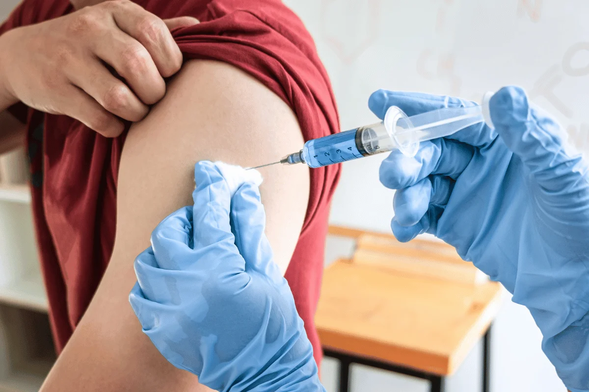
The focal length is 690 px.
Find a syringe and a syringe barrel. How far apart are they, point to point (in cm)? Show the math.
Syringe: at (388, 135), depth ~ 41.7 cm
Syringe barrel: at (348, 146), depth ~ 42.9 cm
Gap across the image ~ 2.4 cm
Depth gap = 42.9 - 41.7 = 1.2 cm
Distance = sqrt(gap across the image**2 + depth gap**2) = sqrt(2.4**2 + 1.2**2) = 2.7 cm
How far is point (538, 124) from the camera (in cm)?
38.0
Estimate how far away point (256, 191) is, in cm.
43.1
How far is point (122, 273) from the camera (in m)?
0.42
